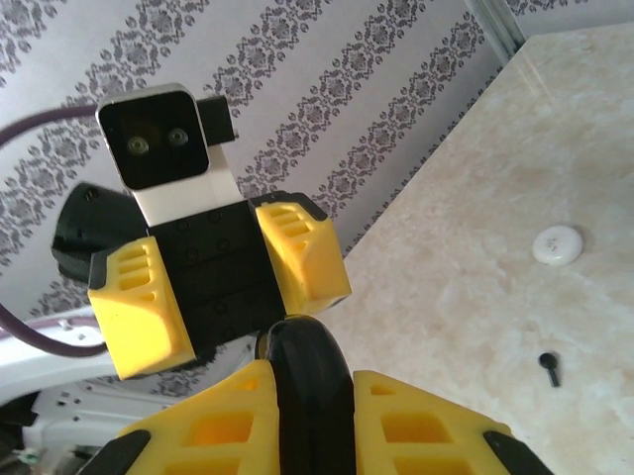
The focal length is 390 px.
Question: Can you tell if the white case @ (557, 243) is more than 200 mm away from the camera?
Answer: yes

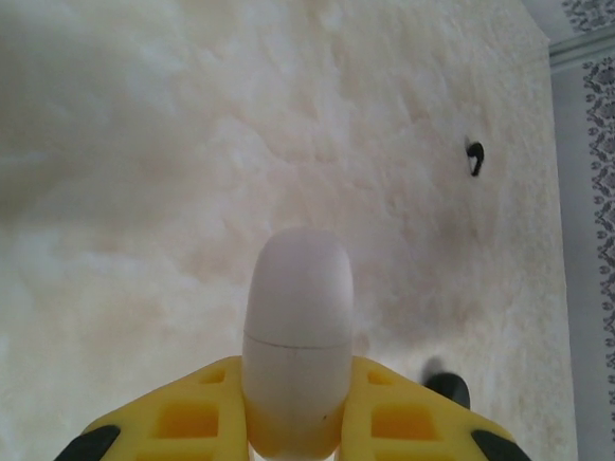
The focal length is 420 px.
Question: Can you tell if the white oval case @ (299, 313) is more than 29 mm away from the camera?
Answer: yes

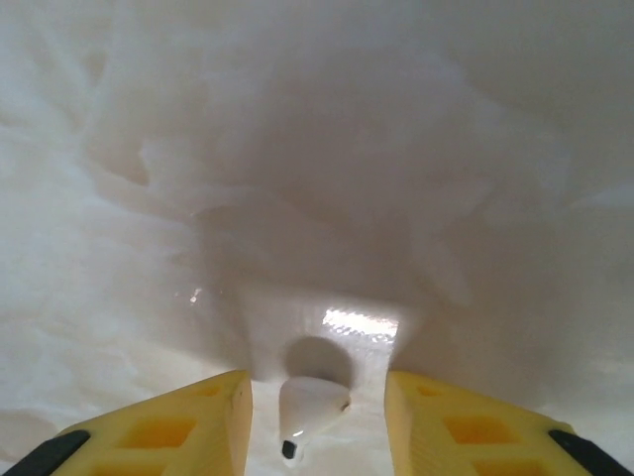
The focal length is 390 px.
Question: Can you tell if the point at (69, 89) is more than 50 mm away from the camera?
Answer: yes

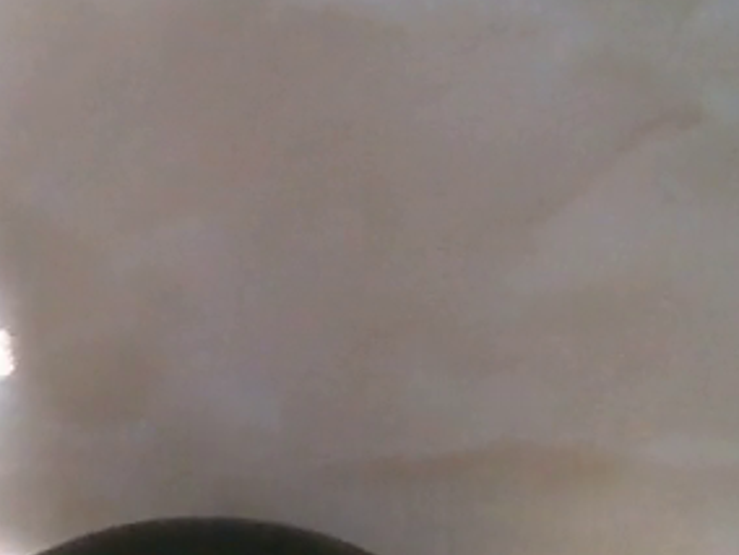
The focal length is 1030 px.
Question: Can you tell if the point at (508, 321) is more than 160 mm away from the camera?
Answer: no

